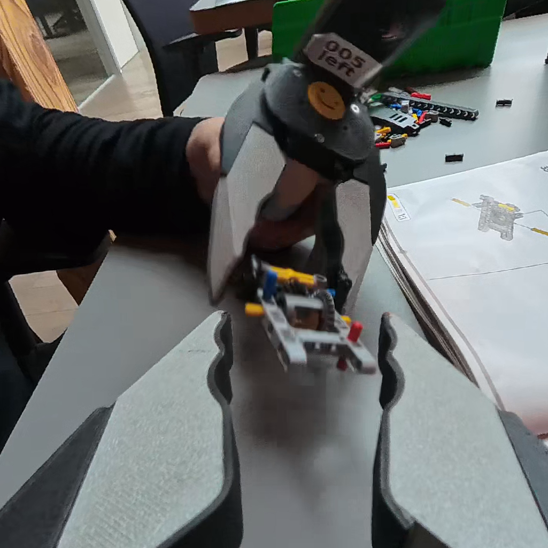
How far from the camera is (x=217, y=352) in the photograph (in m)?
0.111

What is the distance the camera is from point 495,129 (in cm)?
45.5

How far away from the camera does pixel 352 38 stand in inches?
10.02

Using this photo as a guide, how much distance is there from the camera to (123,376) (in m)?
0.275

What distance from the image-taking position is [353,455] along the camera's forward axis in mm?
196

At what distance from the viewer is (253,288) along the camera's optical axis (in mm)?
203

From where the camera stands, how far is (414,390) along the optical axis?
3.66 inches

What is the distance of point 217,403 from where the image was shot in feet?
0.302

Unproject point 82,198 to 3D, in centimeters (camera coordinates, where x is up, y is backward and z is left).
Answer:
(5.6, -41.6, 16.6)

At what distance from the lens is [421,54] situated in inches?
23.92

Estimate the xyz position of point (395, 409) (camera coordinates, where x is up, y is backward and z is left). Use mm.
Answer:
(-30, -87, -26)
